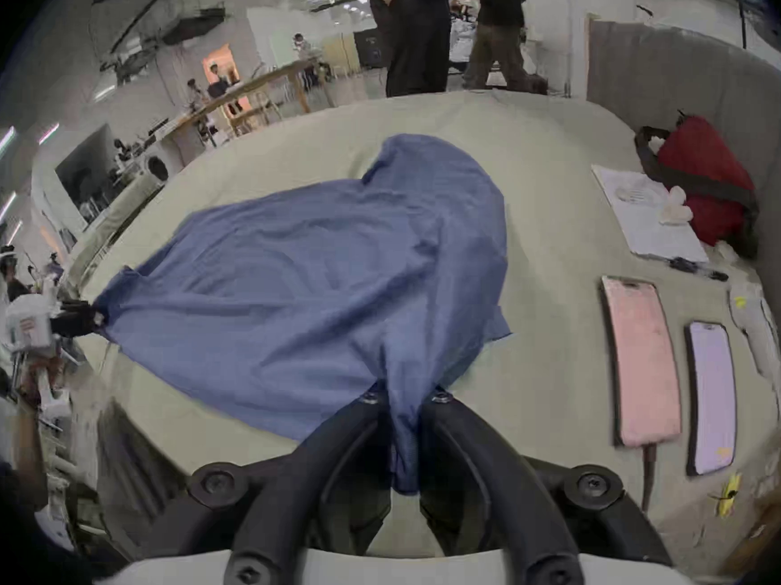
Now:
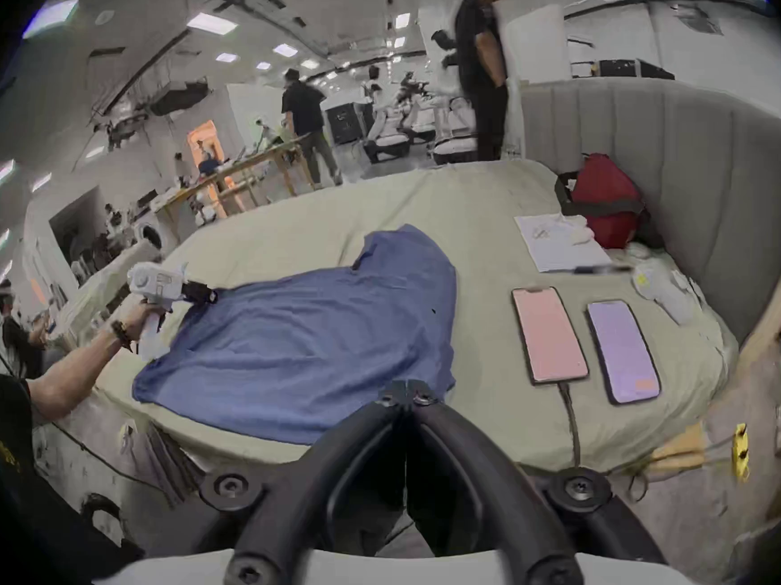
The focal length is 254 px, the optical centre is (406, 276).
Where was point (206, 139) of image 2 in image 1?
[223, 64]
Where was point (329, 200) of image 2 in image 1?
[346, 114]
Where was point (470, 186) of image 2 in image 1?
[525, 117]
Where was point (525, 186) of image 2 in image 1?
[595, 131]
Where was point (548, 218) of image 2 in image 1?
[632, 178]
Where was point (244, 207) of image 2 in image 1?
[255, 128]
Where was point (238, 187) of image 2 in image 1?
[252, 109]
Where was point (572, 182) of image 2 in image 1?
[657, 141]
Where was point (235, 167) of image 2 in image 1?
[246, 87]
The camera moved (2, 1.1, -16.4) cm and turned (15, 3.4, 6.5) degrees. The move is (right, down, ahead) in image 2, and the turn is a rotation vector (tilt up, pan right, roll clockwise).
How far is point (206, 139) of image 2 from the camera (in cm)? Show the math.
In image 1: (223, 64)
Lens distortion: too large to triangulate
Depth by eye ≈ 490.4 cm
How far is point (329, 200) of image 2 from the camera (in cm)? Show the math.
In image 1: (346, 114)
Lens distortion: too large to triangulate
Depth by eye ≈ 98.7 cm
